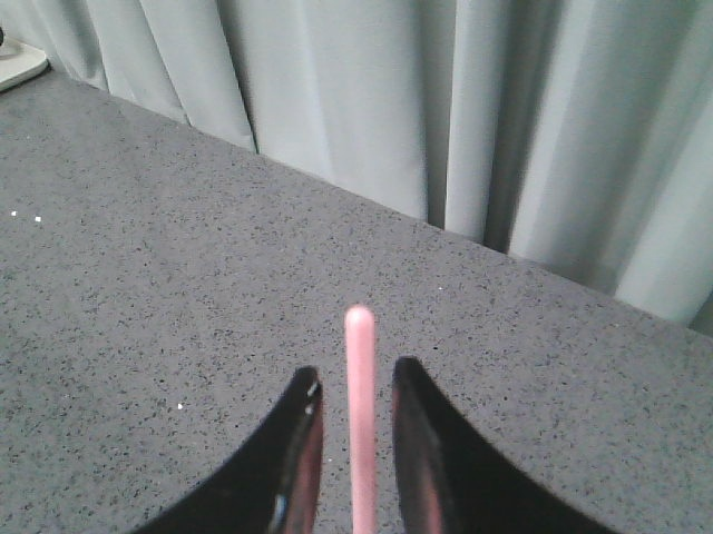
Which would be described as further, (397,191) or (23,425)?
(397,191)

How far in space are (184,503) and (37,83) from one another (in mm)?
745

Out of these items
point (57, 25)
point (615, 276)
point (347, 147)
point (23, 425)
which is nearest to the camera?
point (23, 425)

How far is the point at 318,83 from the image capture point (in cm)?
44.3

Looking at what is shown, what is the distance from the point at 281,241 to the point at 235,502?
402 mm

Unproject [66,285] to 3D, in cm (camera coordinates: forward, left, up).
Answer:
(43.4, 22.5, -2.4)

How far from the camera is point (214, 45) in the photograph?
1.589 ft

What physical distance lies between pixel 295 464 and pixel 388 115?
0.375 m

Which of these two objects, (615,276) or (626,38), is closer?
(626,38)

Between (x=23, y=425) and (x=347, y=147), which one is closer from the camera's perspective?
(x=23, y=425)

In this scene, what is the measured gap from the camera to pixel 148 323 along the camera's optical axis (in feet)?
1.328

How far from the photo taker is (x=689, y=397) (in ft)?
1.151

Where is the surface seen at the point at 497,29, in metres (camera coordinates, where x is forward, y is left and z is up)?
(0.351, -0.092, 0.143)

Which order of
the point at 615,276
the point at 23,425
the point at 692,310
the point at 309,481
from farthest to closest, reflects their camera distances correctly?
the point at 615,276
the point at 692,310
the point at 23,425
the point at 309,481

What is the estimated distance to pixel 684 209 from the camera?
1.130 feet

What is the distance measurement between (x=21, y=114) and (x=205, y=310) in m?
0.394

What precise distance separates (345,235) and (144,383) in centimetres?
19.5

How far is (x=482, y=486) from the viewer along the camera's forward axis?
6.8 cm

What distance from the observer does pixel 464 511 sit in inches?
2.47

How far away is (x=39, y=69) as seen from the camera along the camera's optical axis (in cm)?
68.6

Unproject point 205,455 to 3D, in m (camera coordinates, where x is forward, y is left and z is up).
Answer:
(0.331, 0.088, -0.121)

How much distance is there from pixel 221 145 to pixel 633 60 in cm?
38.6

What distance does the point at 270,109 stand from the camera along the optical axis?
517mm
